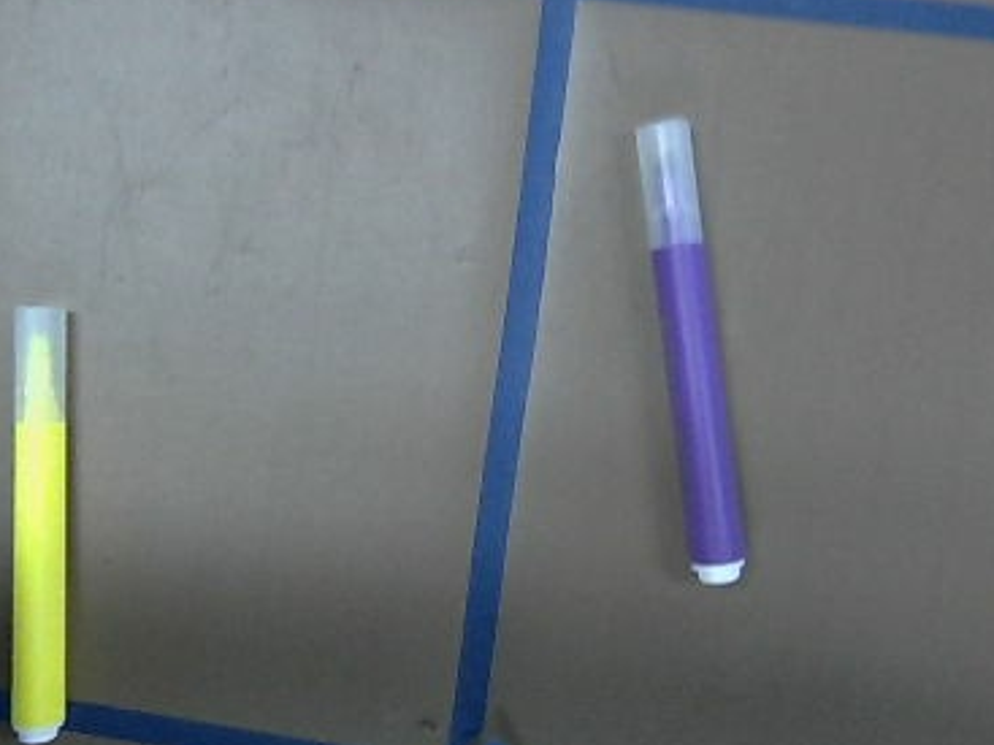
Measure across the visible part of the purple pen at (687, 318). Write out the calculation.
True size ≈ 13.5 cm
Opposite edges: (661, 121), (723, 586)
Size in pixels = √((723 − 661)² + (586 − 121)²) = 469 px
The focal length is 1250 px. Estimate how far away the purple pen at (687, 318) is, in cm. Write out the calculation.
Depth = focal length × true size ÷ size in pixels = 1250 × 13.5 ÷ 469 = 36.0 cm
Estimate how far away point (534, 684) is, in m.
0.378
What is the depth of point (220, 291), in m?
0.382
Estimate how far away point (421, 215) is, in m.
0.376
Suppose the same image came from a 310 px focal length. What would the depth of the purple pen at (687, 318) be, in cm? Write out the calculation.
Depth = focal length × true size ÷ size in pixels = 310 × 13.5 ÷ 469 = 8.9 cm
